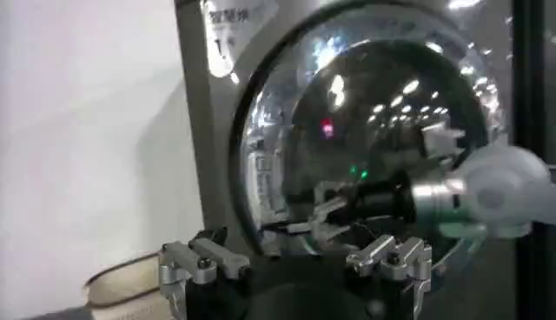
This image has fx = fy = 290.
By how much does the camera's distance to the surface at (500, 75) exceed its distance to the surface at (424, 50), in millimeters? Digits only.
84
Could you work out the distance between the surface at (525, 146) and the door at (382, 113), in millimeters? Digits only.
391
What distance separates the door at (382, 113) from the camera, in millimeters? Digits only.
548
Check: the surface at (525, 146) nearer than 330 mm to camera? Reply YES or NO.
NO
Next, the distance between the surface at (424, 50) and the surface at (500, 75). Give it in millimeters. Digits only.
223
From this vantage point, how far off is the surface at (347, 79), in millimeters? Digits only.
532
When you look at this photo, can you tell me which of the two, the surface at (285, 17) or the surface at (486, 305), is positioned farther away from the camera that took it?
surface at (486, 305)
